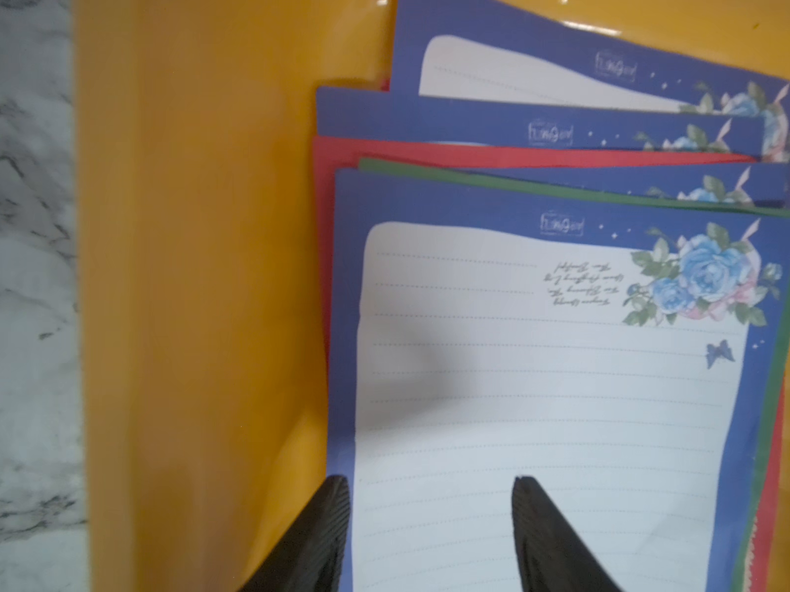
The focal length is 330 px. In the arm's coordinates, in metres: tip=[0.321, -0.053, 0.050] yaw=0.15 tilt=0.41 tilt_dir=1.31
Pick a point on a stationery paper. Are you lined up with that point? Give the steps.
Stationery paper: at (354, 114)
Where the gripper would land: (411, 432)
Gap right in the picture ≈ -0.019 m
Gap up in the picture ≈ 0.105 m
Picture right, in the arm's axes = (cos(yaw), sin(yaw)) = (cos(0.15), sin(0.15)) = (0.989, 0.149)
Picture up, in the arm's axes = (-sin(yaw), cos(yaw)) = (-0.149, 0.989)
Move = gap right × picture right + gap up × picture up = -0.019 × (0.989, 0.149) + 0.105 × (-0.149, 0.989) = (-0.034, 0.101) m
Target = tip + move = (0.321, -0.053) + (-0.034, 0.101) = (0.287, 0.048) m
Distance to move = √((-0.034)² + 0.101²) = 0.107 m
Lined up (within 0.02 m)? 0.107 ≥ 0.02, so no
